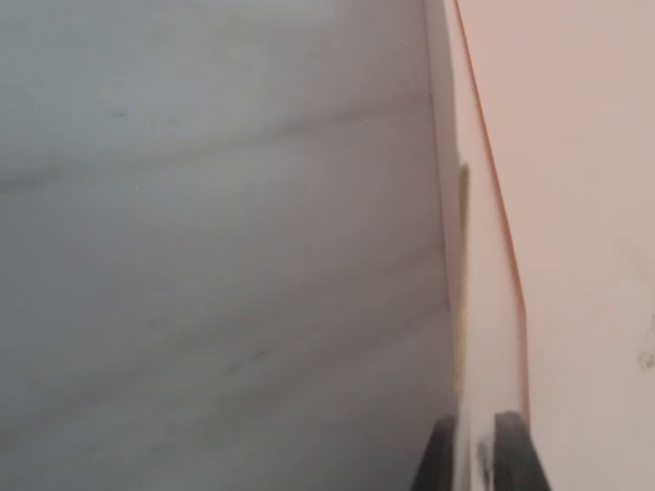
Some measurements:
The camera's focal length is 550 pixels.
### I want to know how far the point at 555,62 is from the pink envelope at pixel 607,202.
4.0 cm

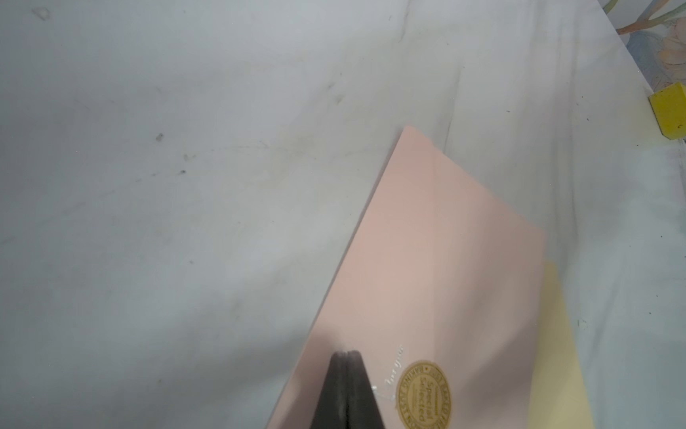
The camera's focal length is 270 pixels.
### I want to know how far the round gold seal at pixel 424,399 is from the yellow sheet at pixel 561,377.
9.7 cm

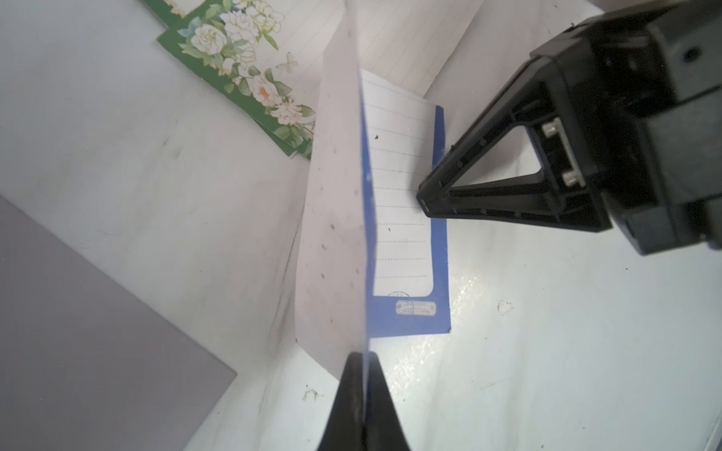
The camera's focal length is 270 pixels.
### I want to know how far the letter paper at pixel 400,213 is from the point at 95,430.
17.0 cm

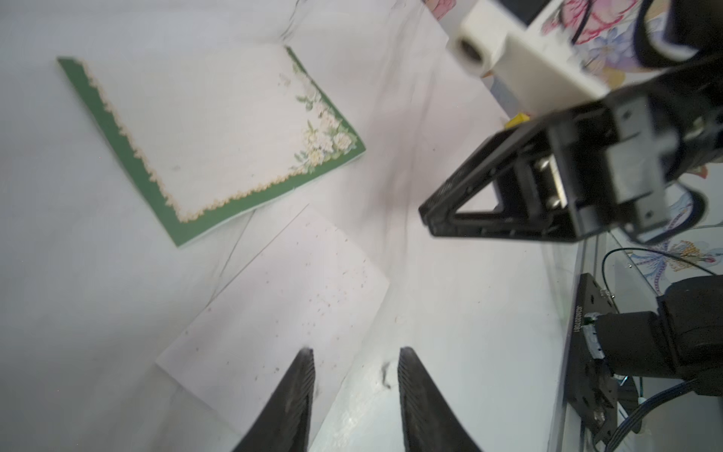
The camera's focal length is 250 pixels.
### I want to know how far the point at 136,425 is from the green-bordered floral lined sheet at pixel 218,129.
16.3 cm

